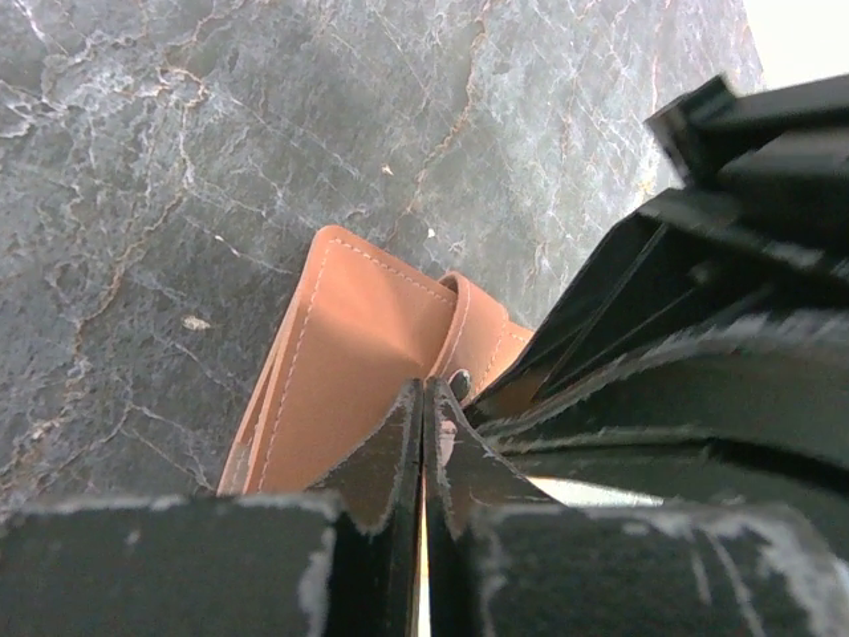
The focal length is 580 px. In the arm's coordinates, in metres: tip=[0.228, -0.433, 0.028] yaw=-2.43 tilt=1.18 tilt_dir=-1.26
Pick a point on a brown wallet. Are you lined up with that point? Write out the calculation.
Brown wallet: at (385, 325)
Where the gripper would land if lowered vertically: (423, 392)
Gap right in the image ~ -0.010 m
Gap up in the image ~ 0.017 m
Image right, in the arm's axes = (cos(yaw), sin(yaw)) = (cos(-2.43), sin(-2.43)) = (-0.757, -0.653)
Image up, in the arm's axes = (-sin(yaw), cos(yaw)) = (0.653, -0.757)
Move = gap right * image right + gap up * image up = -0.010 * (-0.757, -0.653) + 0.017 * (0.653, -0.757) = (0.019, -0.006) m
Target = tip + move = (0.228, -0.433) + (0.019, -0.006) = (0.247, -0.439) m
Length of the move = sqrt(0.019**2 + (-0.006)**2) = 0.01992 m
Lined up (within 0.02 m)? 0.01992 < 0.02, so yes
